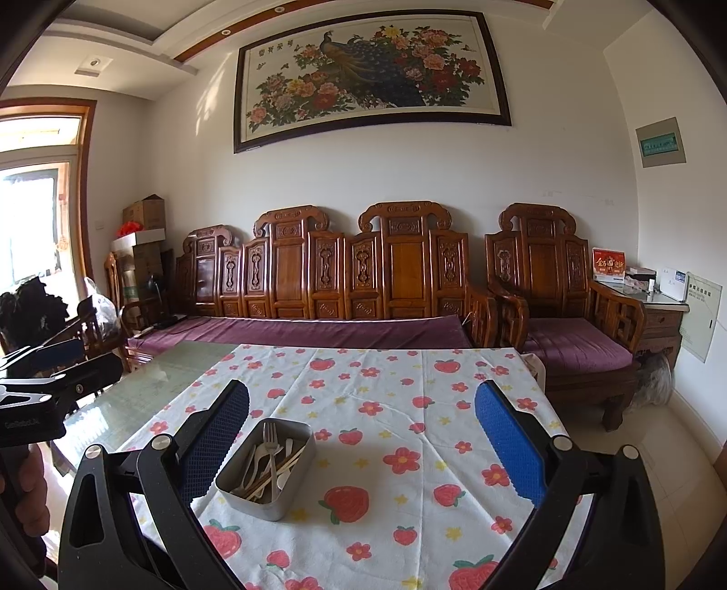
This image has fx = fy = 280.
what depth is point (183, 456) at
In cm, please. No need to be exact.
I'd say 6cm.
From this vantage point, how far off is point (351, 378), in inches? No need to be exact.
About 30in from the camera.
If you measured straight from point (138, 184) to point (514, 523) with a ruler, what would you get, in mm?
~3215mm
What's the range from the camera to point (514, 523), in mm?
It's roughly 285mm from the lens.
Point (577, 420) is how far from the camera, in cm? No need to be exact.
Roughly 85cm.
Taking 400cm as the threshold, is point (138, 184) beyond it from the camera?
No
